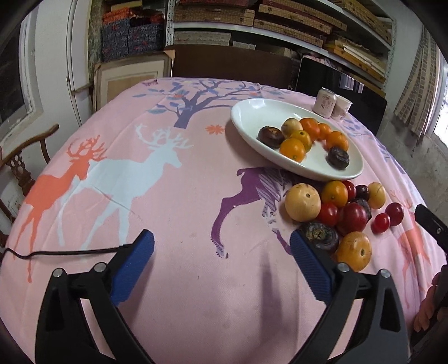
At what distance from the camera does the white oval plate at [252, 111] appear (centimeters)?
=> About 31.7 centimeters.
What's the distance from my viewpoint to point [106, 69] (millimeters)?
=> About 841 millimeters.
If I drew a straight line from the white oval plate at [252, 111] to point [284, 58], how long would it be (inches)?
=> About 40.0 inches.
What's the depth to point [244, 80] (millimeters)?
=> About 1029 millimeters.
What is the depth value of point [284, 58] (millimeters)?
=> About 907 millimeters.
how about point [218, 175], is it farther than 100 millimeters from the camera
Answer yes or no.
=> Yes.
